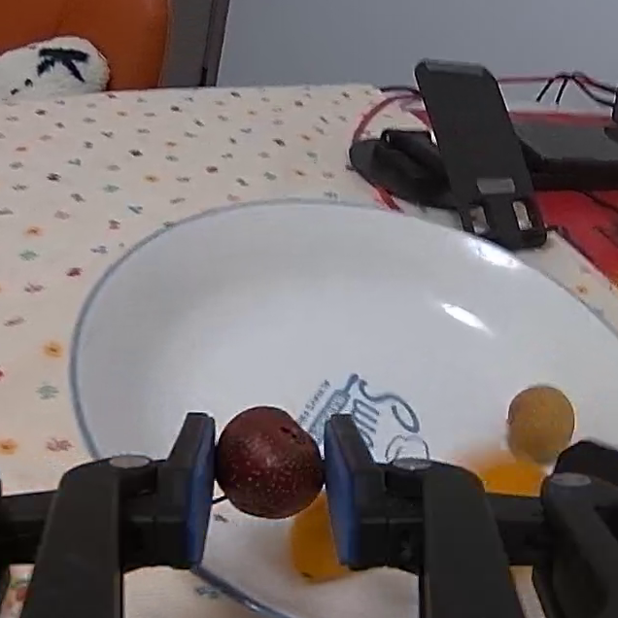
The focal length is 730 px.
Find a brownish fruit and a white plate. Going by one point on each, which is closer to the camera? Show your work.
Brownish fruit: at (269, 467), depth: about 14.0 cm
White plate: at (312, 309), depth: about 29.7 cm
Depths: 14.0 < 29.7
Closer to the camera: brownish fruit
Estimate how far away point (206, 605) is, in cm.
19.1
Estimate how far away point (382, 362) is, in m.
0.286
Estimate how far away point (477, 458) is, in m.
0.243
